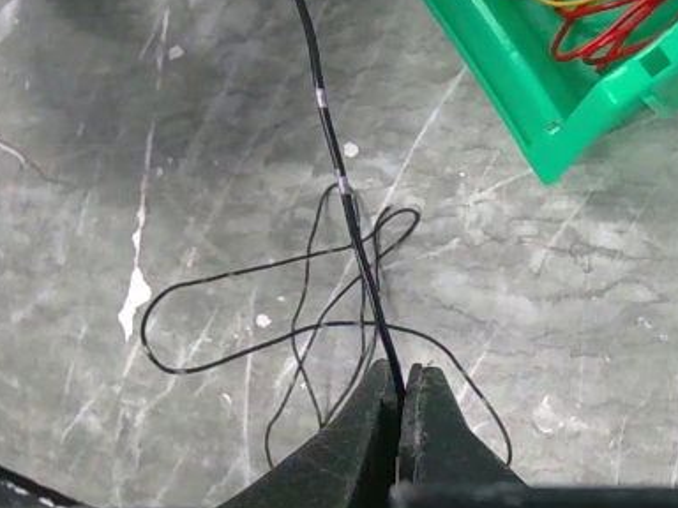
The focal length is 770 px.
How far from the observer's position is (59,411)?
45.8 cm

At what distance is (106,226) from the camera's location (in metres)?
0.432

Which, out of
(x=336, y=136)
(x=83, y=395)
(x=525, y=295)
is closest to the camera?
(x=525, y=295)

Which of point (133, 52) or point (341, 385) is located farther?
point (133, 52)

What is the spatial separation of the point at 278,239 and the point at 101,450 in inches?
6.66

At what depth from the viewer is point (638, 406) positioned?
0.294 metres

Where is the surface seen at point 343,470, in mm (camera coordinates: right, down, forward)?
(1, 26, 91)

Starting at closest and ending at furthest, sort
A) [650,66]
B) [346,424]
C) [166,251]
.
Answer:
[346,424] < [650,66] < [166,251]

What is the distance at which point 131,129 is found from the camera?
42.0 cm

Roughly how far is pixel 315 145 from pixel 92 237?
5.83 inches

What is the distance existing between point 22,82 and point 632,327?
358 mm

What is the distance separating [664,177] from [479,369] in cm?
11.2

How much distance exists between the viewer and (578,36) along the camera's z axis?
0.293m

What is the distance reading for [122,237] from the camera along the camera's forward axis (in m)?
0.427

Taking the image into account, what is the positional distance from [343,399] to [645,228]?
16.0 cm

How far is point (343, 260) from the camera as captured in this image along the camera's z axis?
360 millimetres

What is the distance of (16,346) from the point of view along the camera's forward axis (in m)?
0.472

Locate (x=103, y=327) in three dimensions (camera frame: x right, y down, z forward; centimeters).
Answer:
(-12.7, 4.1, 43.7)

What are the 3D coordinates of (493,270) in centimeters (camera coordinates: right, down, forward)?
(6.7, 0.7, 32.3)

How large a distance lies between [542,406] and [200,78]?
230mm

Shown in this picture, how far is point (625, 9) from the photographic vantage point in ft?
0.931

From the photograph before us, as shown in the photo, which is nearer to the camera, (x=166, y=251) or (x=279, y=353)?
(x=279, y=353)

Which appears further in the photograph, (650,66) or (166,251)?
(166,251)
